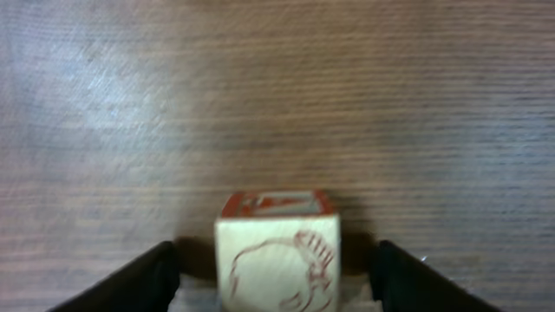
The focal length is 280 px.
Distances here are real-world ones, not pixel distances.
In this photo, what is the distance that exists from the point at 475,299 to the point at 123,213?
0.338 feet

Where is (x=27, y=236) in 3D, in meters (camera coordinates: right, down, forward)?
(-0.088, 0.028, 0.098)

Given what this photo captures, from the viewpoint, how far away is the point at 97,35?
0.090 meters

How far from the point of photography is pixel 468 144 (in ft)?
0.307

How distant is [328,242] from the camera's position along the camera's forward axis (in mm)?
67

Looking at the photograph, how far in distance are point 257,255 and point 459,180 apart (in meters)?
0.074

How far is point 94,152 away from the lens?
0.095 m

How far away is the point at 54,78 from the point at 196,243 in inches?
2.85

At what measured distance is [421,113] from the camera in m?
0.093

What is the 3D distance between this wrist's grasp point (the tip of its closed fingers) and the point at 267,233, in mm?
33

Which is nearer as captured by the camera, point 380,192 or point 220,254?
point 220,254

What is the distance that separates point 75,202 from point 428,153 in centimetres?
12.2

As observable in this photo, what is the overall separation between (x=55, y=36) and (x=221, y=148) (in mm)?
65

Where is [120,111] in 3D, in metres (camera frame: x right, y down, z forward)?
(-0.052, -0.015, 0.093)

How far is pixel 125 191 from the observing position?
96 millimetres

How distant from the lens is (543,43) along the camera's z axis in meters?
0.090

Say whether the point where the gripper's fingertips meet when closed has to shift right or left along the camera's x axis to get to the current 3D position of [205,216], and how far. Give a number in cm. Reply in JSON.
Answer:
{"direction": "left", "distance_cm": 2.4}

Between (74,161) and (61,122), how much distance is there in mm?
14

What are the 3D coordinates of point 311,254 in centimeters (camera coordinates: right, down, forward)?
(0.8, 2.3, 6.7)

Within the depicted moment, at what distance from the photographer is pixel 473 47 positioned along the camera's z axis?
0.296 feet

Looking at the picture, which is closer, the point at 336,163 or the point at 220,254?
the point at 220,254

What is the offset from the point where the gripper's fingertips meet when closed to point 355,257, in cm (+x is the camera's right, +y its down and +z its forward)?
(2.8, 0.2, 0.3)

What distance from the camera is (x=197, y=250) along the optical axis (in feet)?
0.322
